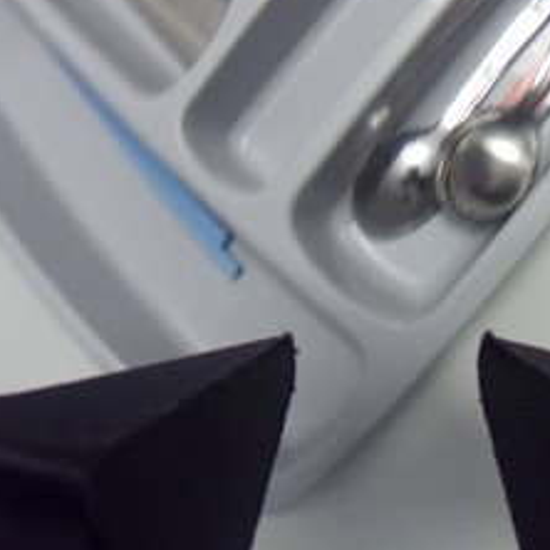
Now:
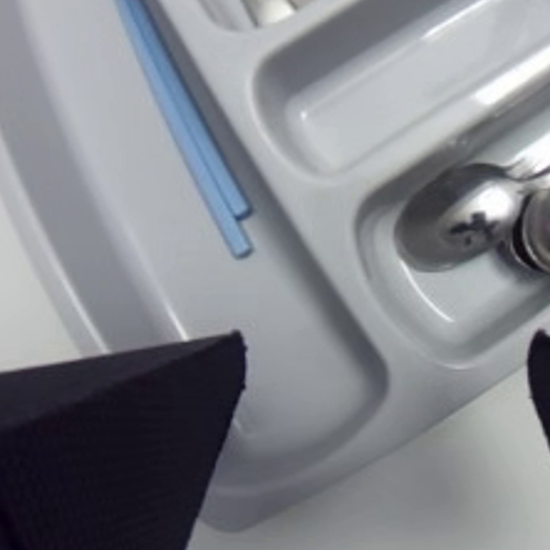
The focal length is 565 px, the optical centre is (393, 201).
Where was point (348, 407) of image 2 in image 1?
[349, 386]
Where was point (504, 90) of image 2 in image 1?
[391, 60]
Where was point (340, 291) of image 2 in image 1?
[299, 284]
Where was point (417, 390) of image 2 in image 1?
[393, 357]
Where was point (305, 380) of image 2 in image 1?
[318, 367]
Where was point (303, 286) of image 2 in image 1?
[292, 286]
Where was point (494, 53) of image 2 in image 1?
[392, 27]
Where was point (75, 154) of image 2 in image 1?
[86, 232]
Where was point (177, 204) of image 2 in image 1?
[175, 247]
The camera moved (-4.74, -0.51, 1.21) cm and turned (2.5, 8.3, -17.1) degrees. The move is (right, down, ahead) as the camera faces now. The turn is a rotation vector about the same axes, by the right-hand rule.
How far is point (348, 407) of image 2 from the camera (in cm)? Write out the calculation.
Same point in image 1: (349, 386)
Lens distortion: too large to triangulate
Depth ≈ 18.7 cm
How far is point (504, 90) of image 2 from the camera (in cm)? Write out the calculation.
Same point in image 1: (391, 60)
Lens distortion: small
Without the rotation = (391, 60) rotated by (-2.5, -8.3, 17.1) degrees = (348, 78)
Disparity in x = 348 − 504 = -156 px
Pixels from centre = 348 − 393 = -45 px
Depth = (focal length × move right − pixels from centre × move ahead) ÷ disparity = (565 × (-4.74) − (-45) × 1.21) ÷ (-156) = (-2678.1 − (-54.45)) ÷ (-156) = -2623.65 ÷ (-156) = 16.8 cm
